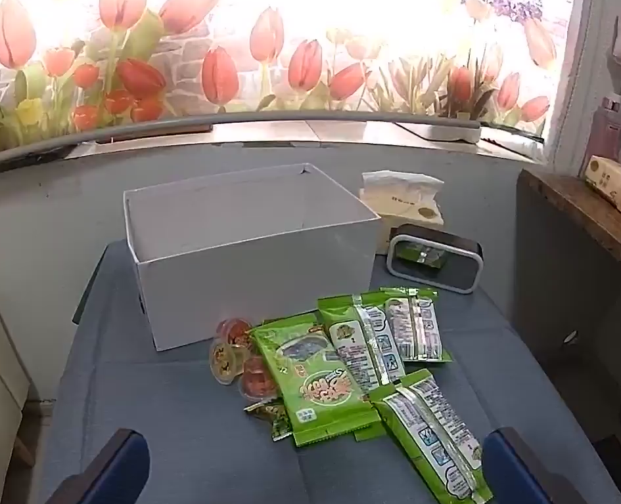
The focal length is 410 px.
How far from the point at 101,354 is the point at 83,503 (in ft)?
1.332

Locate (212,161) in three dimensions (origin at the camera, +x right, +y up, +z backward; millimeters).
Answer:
(-176, 167, -708)

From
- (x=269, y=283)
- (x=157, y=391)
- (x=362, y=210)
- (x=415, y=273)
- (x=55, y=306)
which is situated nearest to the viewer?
(x=157, y=391)

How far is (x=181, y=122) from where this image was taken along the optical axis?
635mm

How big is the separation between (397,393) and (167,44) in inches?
23.67

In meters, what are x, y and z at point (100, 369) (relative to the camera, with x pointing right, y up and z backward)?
(-0.238, -0.124, -0.396)

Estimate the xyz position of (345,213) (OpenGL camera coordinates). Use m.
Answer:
(0.048, 0.053, -0.553)

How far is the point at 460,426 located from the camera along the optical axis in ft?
1.111

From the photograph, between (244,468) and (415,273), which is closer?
(244,468)

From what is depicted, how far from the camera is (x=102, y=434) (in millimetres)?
326

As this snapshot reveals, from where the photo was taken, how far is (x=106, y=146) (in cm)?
67.8

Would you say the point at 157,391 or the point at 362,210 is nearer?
the point at 157,391

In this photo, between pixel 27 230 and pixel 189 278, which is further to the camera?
pixel 27 230

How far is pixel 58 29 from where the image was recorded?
0.484m

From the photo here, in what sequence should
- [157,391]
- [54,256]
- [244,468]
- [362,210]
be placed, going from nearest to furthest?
[244,468] < [157,391] < [362,210] < [54,256]

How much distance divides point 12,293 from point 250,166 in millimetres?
608

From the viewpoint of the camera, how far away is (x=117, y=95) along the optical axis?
0.579 metres

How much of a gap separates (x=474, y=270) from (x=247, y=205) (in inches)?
13.83

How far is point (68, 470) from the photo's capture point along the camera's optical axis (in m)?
0.285

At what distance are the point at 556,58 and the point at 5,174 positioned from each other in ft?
3.885

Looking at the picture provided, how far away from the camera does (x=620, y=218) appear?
2.138 ft

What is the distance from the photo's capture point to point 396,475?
0.318 m

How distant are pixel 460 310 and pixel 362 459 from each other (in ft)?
0.919
